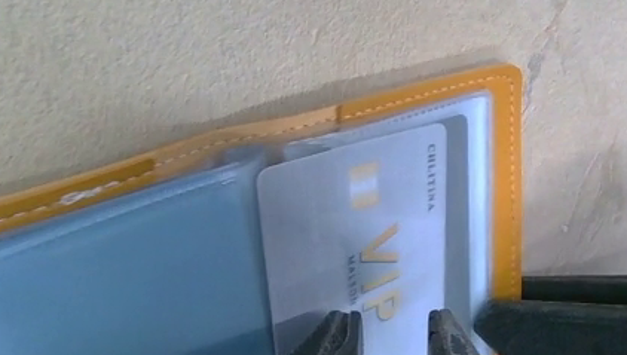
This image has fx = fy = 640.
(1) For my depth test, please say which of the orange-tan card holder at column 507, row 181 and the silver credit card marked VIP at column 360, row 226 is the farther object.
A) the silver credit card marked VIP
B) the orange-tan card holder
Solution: B)
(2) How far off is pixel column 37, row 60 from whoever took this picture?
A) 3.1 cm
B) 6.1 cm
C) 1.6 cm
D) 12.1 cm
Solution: D)
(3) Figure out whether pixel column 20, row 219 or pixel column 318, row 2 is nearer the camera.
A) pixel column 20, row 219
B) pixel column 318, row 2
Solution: A)
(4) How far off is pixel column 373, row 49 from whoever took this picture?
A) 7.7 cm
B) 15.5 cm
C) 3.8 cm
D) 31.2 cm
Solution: B)
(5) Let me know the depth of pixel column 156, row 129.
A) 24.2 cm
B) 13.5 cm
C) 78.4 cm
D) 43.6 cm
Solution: B)
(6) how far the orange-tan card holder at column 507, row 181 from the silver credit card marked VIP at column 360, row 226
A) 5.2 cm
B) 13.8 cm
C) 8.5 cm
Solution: A)
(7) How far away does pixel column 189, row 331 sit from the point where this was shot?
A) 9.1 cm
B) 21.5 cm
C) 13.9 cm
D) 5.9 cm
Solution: C)
